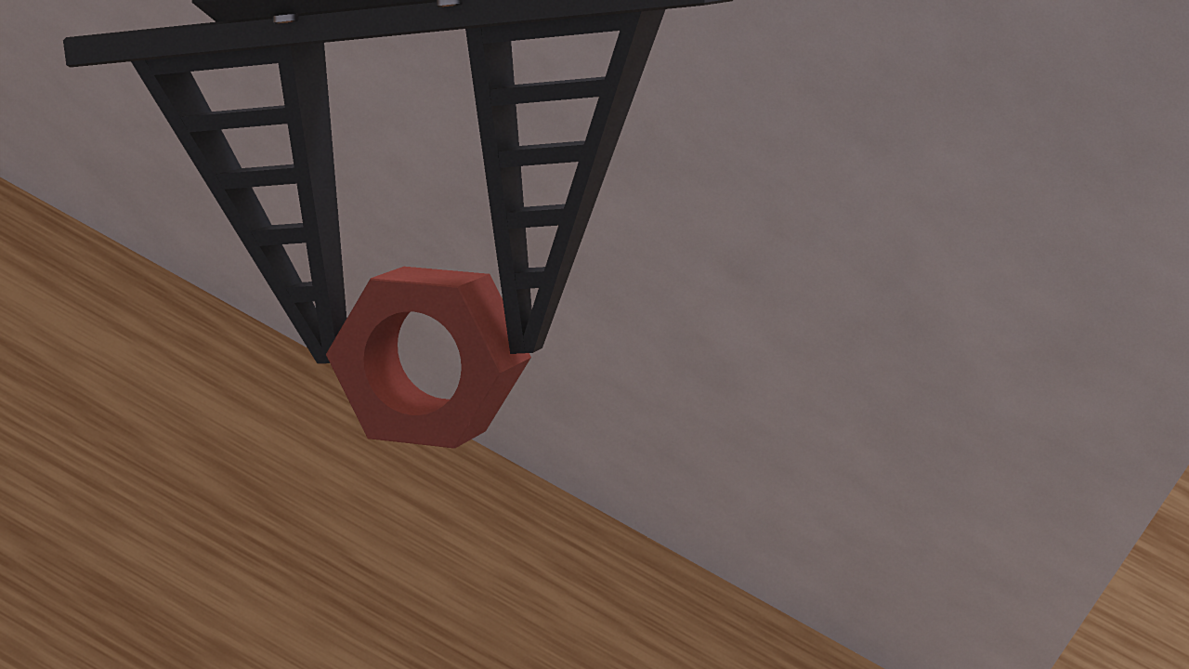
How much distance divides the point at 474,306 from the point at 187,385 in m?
1.229

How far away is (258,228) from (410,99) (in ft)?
2.603

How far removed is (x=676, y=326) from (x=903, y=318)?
0.181m

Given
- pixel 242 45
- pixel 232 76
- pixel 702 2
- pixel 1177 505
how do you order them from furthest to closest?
pixel 1177 505, pixel 232 76, pixel 242 45, pixel 702 2

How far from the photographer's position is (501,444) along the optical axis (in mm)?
1656

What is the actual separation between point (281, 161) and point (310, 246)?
0.966 m

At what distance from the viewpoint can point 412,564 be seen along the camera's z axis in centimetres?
164.1

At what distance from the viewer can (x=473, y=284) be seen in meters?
0.489

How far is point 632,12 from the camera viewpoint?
0.464 meters

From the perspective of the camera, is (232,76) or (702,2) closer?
(702,2)

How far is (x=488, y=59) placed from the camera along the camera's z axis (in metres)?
0.476

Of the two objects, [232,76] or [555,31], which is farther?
[232,76]

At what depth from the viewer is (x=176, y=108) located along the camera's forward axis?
49.8 cm

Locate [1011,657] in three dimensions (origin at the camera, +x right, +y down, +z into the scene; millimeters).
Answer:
(247, 191, 1488)

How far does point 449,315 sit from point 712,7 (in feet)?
1.944

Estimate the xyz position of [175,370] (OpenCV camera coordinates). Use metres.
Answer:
(-0.282, 0.024, 1.692)

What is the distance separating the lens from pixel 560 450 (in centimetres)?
160.4

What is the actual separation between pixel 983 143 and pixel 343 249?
575 mm

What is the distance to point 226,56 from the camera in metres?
0.492

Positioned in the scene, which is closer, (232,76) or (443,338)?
(232,76)

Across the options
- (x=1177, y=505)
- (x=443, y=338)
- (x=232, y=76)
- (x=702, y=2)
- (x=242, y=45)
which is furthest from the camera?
(x=1177, y=505)

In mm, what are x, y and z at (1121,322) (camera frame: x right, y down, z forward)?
(229, -5, 1093)

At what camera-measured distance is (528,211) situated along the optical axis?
1.574 ft
